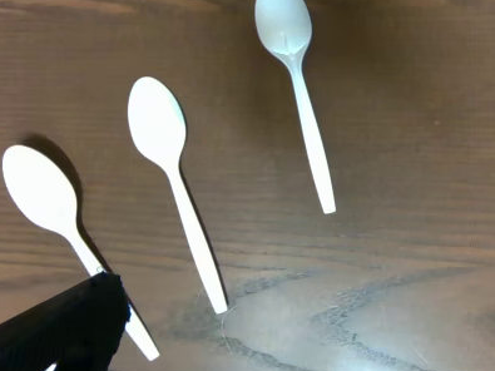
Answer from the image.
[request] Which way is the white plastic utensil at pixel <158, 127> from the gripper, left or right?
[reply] left
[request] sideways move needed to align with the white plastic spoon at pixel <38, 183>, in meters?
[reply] 0.182 meters left
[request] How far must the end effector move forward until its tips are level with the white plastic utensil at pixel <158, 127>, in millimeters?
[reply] about 187 millimeters
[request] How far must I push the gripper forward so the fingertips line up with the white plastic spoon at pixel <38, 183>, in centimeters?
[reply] about 16.2 centimeters
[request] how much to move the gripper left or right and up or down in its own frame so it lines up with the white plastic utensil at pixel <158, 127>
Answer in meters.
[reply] 0.104 meters left, then 0.035 meters down
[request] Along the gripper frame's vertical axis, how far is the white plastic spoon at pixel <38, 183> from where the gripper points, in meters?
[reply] 0.065 meters down
